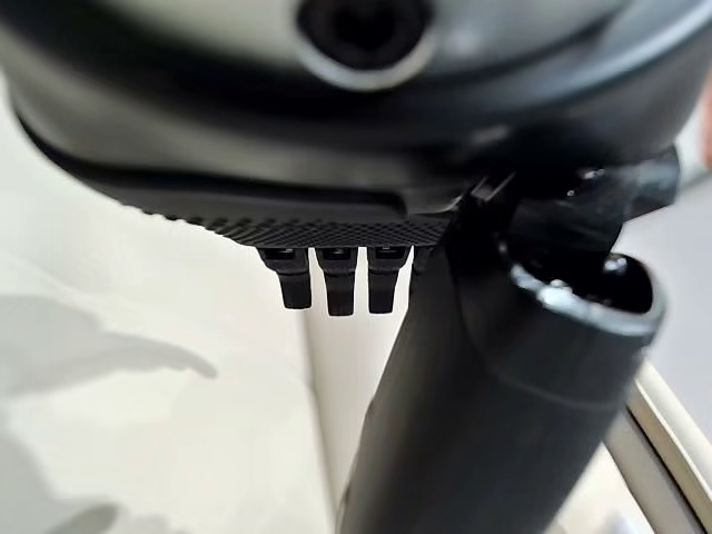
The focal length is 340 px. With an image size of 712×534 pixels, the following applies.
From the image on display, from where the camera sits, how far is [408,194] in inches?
2.53

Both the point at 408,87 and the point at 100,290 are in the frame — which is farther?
the point at 100,290

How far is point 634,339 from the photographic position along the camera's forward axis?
0.052 meters

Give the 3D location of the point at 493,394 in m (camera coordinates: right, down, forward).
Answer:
(0.021, 0.020, 0.059)

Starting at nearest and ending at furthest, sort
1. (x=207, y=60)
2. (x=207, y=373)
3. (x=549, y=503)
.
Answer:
(x=207, y=60) → (x=549, y=503) → (x=207, y=373)

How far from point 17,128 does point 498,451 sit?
0.348 metres

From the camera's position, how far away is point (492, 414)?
0.060 meters

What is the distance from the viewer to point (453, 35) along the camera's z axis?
42 millimetres

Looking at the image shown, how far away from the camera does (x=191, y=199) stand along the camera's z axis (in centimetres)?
6.5

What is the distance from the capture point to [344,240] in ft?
0.300

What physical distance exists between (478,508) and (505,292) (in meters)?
0.046

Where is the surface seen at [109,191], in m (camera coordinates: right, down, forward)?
(-0.049, -0.016, 0.063)

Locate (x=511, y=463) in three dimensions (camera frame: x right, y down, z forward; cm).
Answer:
(2.6, 3.4, 6.2)

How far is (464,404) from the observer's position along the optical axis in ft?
0.207

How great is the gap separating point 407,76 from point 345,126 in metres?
0.011

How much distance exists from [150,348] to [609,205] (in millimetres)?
291

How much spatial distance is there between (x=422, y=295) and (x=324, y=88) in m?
0.044

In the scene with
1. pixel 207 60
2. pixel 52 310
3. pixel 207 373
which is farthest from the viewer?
pixel 207 373

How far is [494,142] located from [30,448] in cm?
25.9

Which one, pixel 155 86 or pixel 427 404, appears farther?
pixel 427 404

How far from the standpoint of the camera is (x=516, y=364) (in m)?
0.056

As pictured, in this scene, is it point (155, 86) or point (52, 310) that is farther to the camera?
point (52, 310)

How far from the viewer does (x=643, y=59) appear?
4.4 cm
